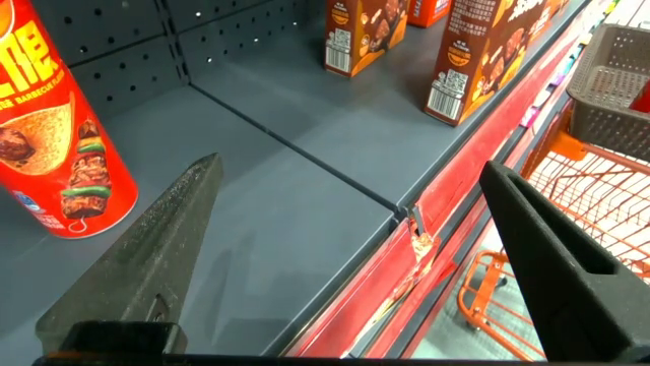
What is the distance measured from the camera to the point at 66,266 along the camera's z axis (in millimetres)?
228

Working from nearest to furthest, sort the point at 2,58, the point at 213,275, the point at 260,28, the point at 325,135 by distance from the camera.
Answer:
the point at 2,58 → the point at 213,275 → the point at 325,135 → the point at 260,28

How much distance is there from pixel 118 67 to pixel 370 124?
0.821 feet

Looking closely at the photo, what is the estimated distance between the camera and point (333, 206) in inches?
10.34

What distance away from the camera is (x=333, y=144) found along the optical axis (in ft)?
1.03

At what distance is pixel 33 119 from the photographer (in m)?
0.18

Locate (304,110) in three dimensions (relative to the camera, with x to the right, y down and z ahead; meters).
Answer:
(-0.022, -0.084, 0.348)

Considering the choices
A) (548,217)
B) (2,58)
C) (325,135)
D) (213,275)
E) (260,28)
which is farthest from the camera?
(260,28)

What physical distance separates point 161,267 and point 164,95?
1.089ft

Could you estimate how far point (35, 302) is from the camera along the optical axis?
21.2 cm

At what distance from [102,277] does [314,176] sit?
0.710 feet

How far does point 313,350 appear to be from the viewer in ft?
0.71

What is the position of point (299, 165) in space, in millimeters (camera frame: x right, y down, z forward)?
(-23, -22, 292)

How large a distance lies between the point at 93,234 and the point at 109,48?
17.5 cm

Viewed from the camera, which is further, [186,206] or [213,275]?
[213,275]

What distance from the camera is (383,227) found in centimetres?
25.6

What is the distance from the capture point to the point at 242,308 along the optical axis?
0.21m

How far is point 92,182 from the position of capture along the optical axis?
220 millimetres

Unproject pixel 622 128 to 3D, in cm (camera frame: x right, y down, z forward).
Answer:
(45.0, -9.5, 49.9)

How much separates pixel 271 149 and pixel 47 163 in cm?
16.1

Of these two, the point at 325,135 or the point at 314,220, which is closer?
the point at 314,220

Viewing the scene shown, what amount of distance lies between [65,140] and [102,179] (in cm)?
3.7

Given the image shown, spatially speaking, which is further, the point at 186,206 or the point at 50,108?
the point at 50,108
